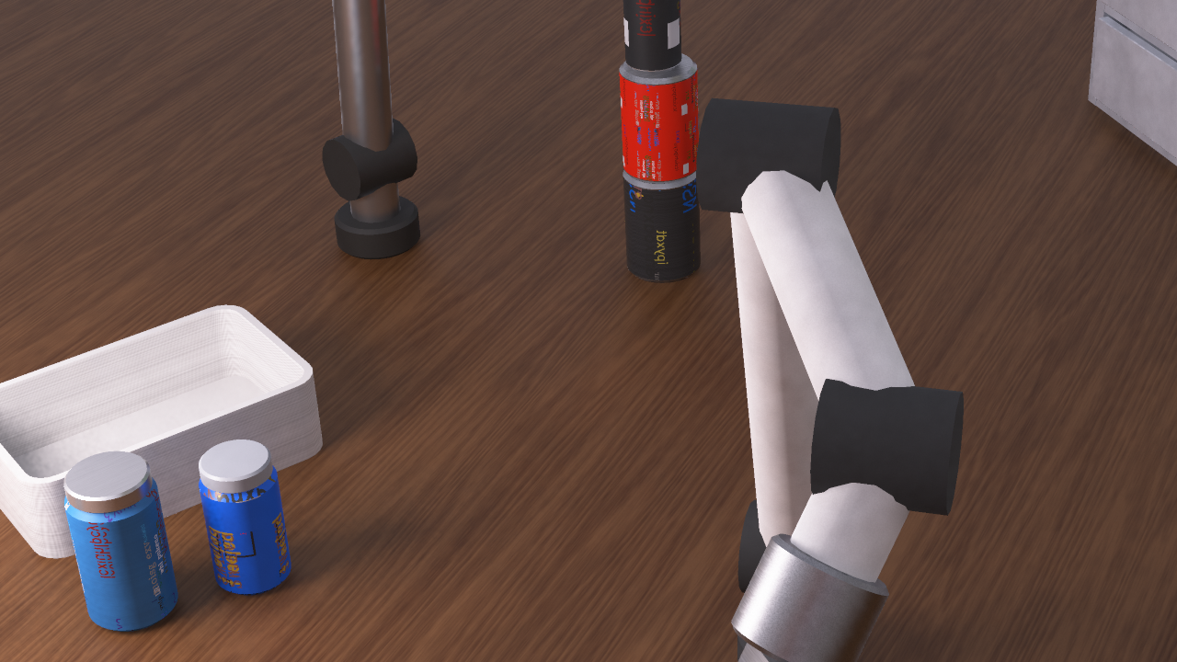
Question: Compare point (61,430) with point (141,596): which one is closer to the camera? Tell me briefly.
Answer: Should be point (141,596).

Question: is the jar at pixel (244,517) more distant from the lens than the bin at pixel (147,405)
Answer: Nope.

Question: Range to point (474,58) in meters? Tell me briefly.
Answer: Approximately 2.50 m.

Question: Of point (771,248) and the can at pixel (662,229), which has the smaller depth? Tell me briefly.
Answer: That would be point (771,248).

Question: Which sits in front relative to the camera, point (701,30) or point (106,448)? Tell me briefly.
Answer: Point (106,448) is closer.

